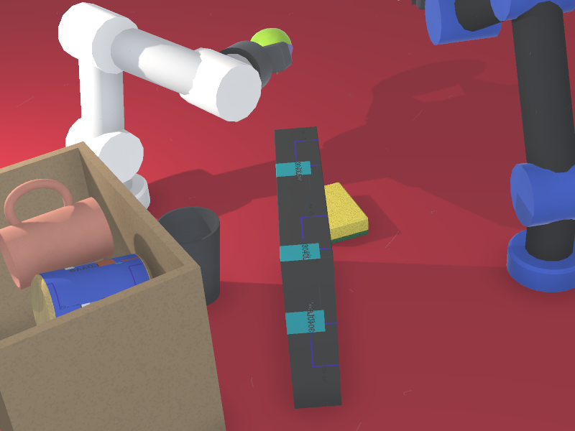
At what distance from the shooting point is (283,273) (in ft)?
2.929

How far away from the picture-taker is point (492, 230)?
1.240m

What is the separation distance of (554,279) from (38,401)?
0.619m

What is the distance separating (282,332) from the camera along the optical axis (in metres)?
1.101

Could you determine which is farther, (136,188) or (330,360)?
(136,188)

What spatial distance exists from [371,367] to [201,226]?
11.03 inches

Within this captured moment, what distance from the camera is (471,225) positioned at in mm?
1253

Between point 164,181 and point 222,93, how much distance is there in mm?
291

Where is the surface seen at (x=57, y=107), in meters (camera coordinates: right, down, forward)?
(-0.409, -0.193, 1.646)

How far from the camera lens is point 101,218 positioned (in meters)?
0.952

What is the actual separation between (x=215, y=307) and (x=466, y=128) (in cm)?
56.0

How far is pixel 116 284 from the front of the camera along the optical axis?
0.918m

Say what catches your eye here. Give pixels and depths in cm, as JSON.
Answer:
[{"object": "mug", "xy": [53, 235], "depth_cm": 93.2}]

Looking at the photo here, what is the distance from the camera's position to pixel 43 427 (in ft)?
2.757

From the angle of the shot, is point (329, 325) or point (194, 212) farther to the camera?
point (194, 212)

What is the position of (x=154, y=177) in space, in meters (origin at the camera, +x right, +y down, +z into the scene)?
(-0.204, -0.058, 1.419)

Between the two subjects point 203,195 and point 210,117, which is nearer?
point 203,195

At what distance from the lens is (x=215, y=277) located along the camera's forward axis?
1139mm
